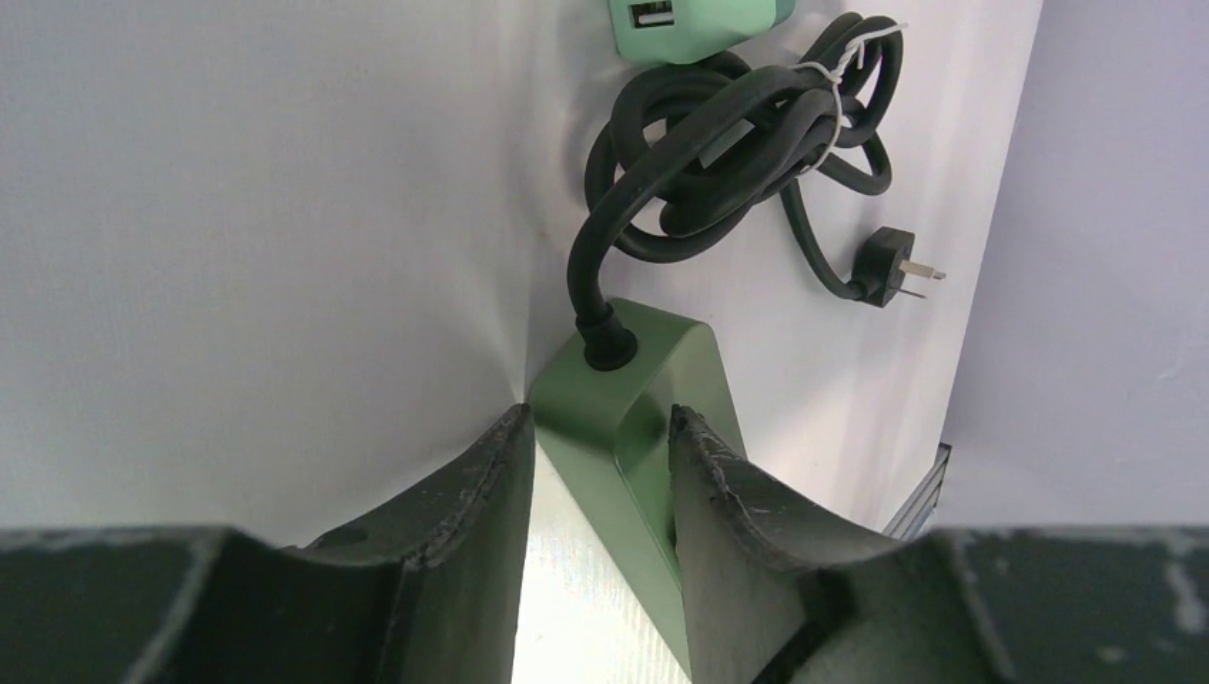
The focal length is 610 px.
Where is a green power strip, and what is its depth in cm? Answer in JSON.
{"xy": [673, 32], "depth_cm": 14.0}
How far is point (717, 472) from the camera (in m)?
0.099
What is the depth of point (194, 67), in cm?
8.4
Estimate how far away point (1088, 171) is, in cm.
57.6
